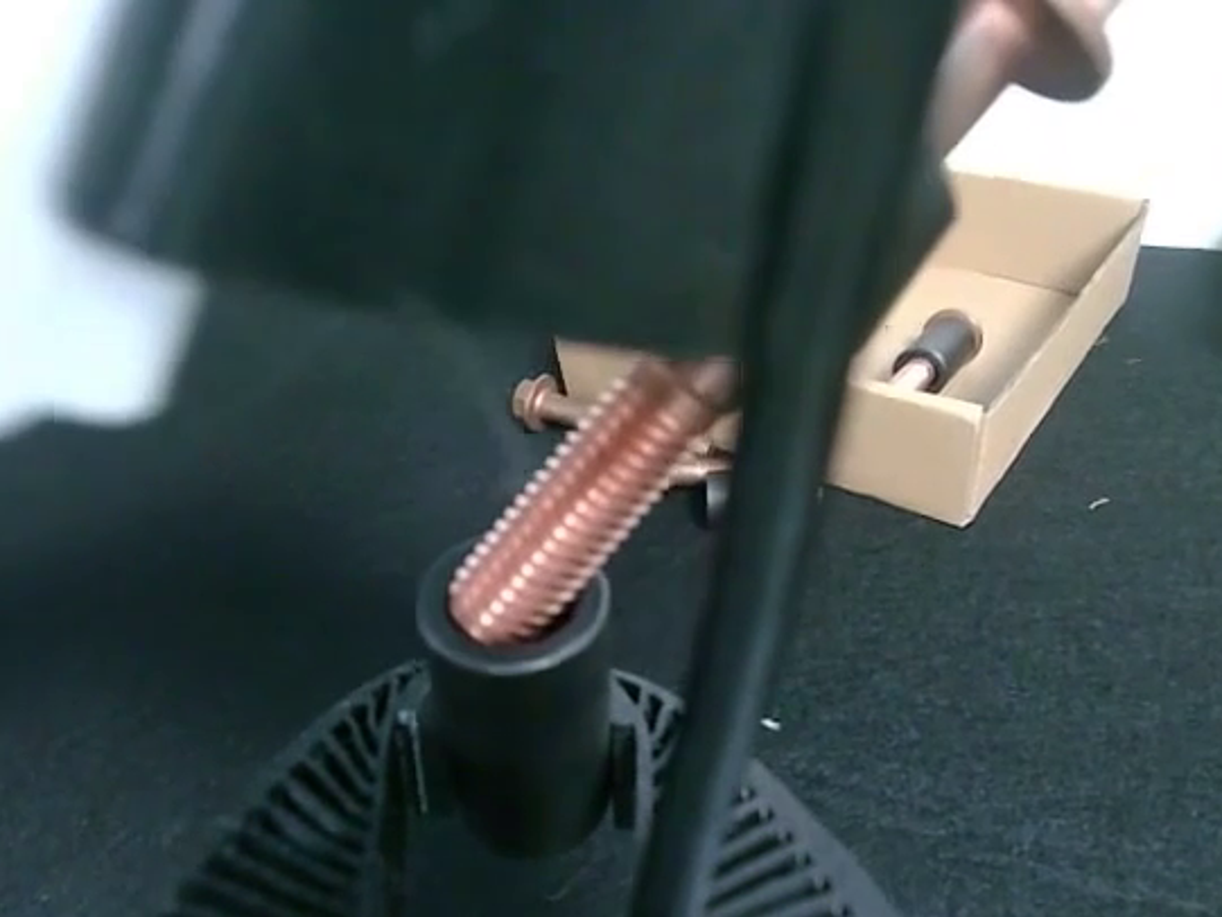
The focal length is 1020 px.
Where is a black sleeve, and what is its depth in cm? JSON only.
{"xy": [511, 757], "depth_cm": 10.5}
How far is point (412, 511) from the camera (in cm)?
33.8
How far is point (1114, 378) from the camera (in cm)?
36.1
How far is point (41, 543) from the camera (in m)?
0.346
